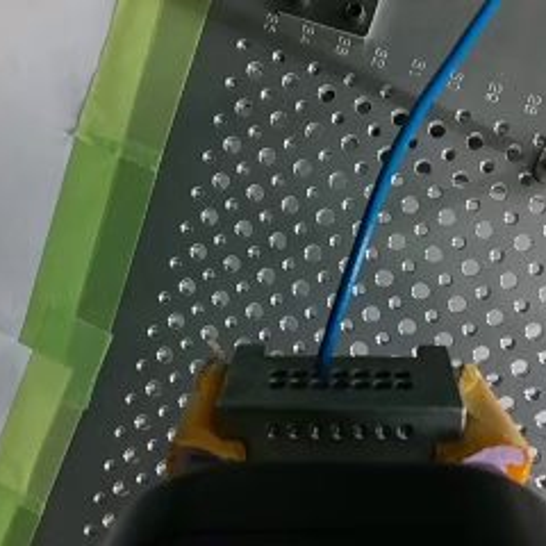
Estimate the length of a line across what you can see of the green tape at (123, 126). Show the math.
Real span ≈ 5.0 cm
Edges: (42, 260), (125, 285)
Span in pixels = sqrt((125 - 42)^2 + (285 - 260)^2) = 87 px
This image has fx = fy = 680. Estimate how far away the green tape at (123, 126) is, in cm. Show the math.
Depth = focal length * real span / span in pixels = 680 * 5.0 / 87 = 39.1 cm
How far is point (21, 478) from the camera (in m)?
0.394
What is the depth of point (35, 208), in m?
0.383
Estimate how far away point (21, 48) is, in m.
0.379
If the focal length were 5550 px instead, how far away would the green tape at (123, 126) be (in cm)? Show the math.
Depth = focal length * real span / span in pixels = 5550 * 5.0 / 87 = 319.0 cm
